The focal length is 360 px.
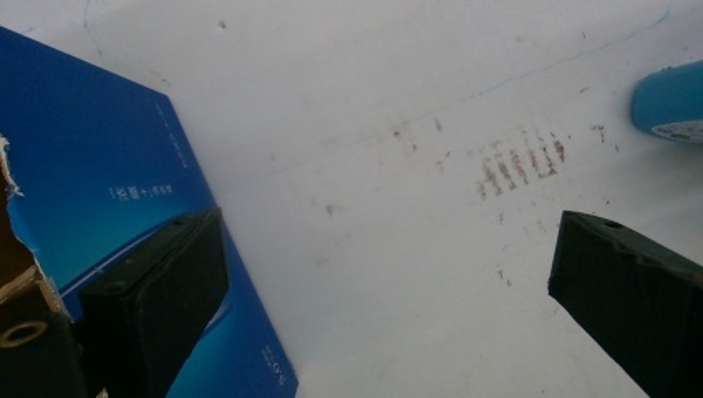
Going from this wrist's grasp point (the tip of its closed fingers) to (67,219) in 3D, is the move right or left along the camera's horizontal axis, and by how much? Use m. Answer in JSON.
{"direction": "left", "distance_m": 0.113}

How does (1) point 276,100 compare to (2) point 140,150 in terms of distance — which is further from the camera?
(1) point 276,100

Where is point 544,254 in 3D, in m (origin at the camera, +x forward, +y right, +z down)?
(0.281, 0.151, 0.043)

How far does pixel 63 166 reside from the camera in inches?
5.44

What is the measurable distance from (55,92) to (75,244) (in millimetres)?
70

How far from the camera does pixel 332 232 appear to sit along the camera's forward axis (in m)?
0.278

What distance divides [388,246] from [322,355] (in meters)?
0.104

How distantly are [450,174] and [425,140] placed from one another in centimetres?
3.3

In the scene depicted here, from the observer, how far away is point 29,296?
0.117m

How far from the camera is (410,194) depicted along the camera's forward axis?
27.5cm

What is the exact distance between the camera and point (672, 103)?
0.760 feet

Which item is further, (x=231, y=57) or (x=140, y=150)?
(x=231, y=57)

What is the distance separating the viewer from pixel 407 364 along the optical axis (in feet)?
0.954

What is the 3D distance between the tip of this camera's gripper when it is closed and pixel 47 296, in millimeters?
110

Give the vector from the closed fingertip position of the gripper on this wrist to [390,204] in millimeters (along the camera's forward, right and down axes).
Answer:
(163, 20, -4)

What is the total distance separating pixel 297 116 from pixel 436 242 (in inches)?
5.64

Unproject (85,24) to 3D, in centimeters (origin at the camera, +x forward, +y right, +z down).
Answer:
(26.1, -19.5, -12.8)

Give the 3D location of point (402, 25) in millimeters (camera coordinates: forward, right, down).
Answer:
(262, 37, -127)

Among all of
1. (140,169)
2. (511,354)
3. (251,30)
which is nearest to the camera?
(140,169)

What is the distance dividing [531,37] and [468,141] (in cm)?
8.8

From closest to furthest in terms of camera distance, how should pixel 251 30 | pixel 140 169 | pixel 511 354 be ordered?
pixel 140 169, pixel 251 30, pixel 511 354

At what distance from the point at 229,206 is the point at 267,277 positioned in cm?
6.3

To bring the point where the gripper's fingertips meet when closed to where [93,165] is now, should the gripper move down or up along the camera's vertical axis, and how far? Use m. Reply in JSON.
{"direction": "up", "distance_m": 0.023}

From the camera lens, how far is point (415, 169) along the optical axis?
0.897 feet

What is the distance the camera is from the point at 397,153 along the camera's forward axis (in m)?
0.272

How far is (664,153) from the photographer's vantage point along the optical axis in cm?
27.3

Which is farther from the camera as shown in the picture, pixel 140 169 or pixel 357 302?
pixel 357 302
